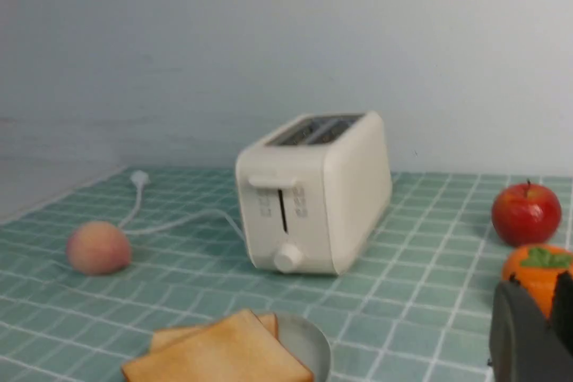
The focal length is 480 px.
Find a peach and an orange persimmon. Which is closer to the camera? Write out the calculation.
Peach: pixel (97, 245), depth ≈ 61.5 cm
Orange persimmon: pixel (536, 263), depth ≈ 46.1 cm
Comparison: 46.1 < 61.5
Answer: orange persimmon
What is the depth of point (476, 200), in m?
0.760
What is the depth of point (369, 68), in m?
0.840
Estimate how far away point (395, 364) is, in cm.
45.1
